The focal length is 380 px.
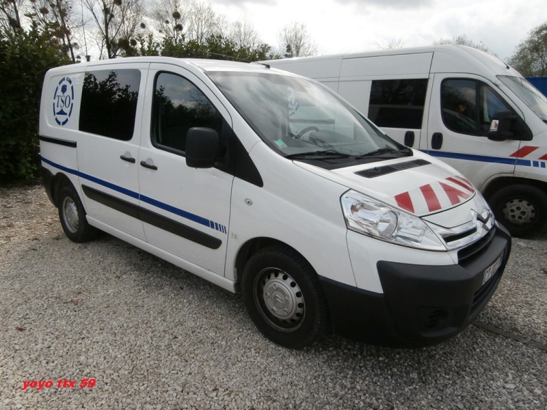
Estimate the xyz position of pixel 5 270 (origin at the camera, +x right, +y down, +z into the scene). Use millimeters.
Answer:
(-2579, 627, 3641)

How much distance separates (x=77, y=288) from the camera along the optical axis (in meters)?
3.25

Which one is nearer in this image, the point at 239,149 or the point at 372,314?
the point at 372,314

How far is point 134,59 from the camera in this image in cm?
329

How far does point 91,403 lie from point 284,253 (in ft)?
4.35

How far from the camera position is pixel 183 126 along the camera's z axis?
282 cm

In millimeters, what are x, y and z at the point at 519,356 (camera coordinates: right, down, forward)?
(1591, 981, 2453)

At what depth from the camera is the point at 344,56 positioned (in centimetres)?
570

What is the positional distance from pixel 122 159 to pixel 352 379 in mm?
2446

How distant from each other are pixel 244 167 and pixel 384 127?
11.8 feet

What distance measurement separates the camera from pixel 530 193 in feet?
14.7

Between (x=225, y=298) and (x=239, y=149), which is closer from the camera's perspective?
(x=239, y=149)

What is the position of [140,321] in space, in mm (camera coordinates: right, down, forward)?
(-975, 854, 2777)

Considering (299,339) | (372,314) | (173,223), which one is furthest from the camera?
(173,223)

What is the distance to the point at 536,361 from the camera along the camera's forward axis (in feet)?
7.90

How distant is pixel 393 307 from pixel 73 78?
381cm

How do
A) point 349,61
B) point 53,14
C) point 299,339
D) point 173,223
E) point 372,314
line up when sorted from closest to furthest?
1. point 372,314
2. point 299,339
3. point 173,223
4. point 349,61
5. point 53,14

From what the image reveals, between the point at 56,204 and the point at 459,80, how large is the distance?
5.09m

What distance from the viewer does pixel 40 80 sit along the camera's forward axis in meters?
6.72

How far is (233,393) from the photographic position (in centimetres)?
212

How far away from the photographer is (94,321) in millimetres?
2771

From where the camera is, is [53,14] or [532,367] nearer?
[532,367]

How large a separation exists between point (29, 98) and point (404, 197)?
6976 mm
